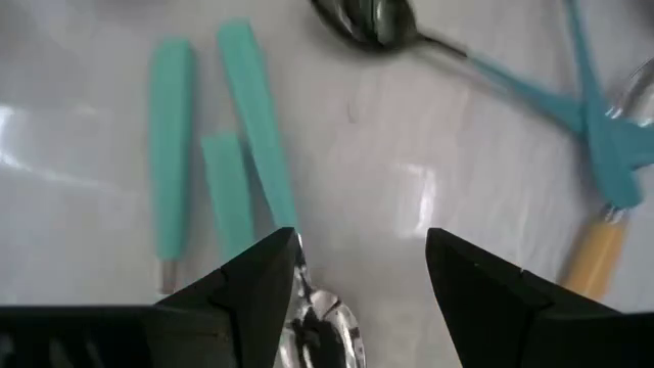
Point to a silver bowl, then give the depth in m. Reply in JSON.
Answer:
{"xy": [327, 317], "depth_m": 0.155}

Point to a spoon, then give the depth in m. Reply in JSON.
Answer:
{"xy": [367, 21], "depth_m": 0.173}

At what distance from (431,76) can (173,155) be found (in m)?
0.14

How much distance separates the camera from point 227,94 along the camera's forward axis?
0.576 feet

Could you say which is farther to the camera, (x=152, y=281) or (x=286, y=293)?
(x=152, y=281)

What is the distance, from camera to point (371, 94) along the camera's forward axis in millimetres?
178

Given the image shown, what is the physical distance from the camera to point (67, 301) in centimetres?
16.5

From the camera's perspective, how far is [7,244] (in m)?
0.17

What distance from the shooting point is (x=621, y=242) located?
0.17 metres

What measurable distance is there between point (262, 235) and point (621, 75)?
21.6cm

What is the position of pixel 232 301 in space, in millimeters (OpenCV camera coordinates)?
(-18, 21, 61)

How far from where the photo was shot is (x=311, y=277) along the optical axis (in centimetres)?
16.8

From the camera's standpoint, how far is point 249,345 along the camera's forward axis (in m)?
0.07

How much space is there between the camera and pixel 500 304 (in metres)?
0.07

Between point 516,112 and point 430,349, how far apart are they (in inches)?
5.23

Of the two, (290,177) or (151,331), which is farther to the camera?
(290,177)

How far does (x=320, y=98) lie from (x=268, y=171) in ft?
0.17

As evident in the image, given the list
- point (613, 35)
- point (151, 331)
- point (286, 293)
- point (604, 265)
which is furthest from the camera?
point (613, 35)

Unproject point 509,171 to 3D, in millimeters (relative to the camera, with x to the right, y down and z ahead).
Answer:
(95, -8, 176)
